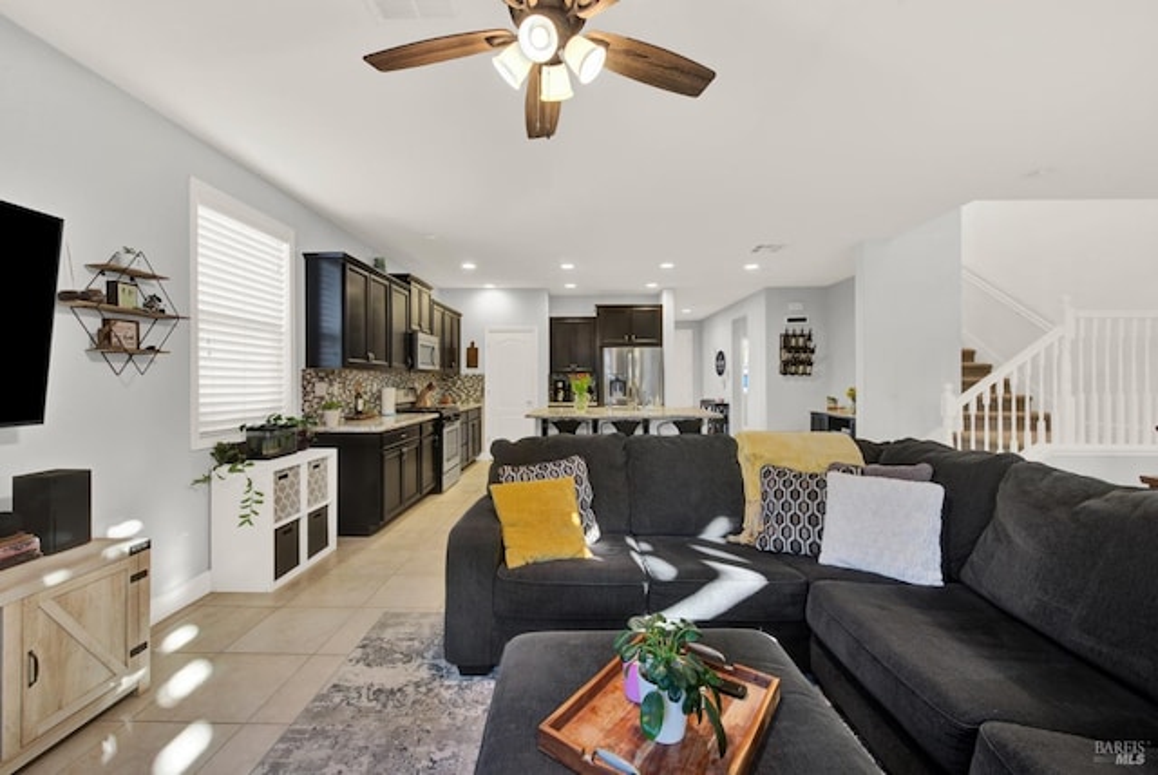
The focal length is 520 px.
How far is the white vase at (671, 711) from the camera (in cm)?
112.1
